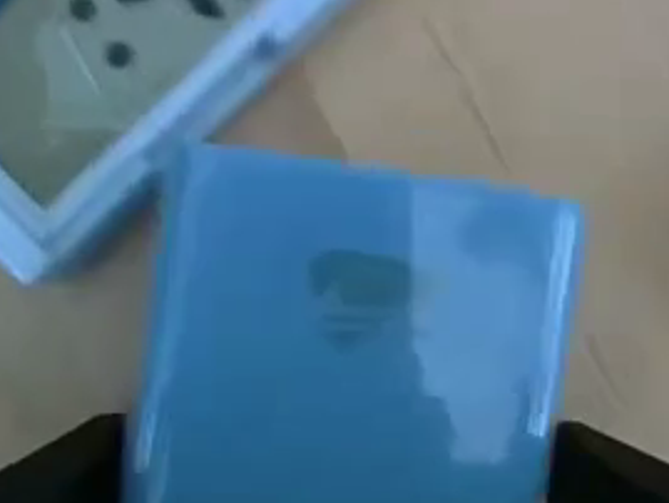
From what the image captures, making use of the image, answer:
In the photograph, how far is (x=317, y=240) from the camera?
82mm

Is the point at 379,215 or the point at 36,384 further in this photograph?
the point at 36,384

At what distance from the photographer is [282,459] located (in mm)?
80

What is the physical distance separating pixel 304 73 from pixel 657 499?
6.7 cm

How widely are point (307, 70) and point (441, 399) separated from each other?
5.0cm

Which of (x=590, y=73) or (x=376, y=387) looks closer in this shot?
(x=376, y=387)

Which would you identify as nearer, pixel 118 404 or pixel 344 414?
pixel 344 414

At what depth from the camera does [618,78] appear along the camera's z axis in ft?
0.374

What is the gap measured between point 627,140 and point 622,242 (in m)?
0.014

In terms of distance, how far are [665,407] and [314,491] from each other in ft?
0.188

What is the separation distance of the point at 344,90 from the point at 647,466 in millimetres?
59

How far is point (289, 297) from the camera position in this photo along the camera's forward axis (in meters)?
0.081

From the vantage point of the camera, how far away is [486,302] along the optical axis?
0.083 metres

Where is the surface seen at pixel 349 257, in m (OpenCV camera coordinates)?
(0.001, 0.001, 0.082)

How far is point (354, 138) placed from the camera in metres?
0.110

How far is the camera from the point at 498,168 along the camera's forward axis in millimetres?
112

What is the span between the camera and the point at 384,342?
8.2 cm

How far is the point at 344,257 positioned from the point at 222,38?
0.117 feet

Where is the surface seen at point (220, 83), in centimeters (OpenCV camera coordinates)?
(-1.4, -2.0, 10.0)

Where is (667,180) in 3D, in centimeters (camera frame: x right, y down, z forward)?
(4.5, -0.9, 11.4)

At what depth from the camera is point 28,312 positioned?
10.5cm
